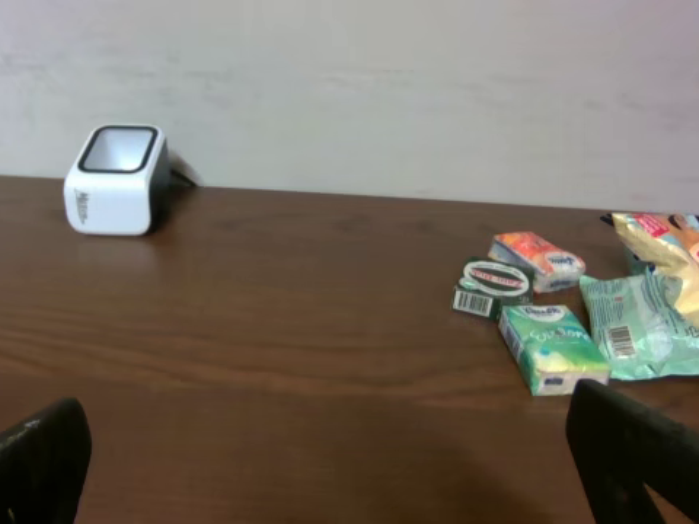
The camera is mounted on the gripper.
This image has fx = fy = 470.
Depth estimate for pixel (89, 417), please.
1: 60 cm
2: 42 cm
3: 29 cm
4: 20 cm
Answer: 3
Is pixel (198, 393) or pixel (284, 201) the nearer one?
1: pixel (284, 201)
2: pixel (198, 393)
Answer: 2
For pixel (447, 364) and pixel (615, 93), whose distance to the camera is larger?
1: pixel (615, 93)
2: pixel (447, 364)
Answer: 1
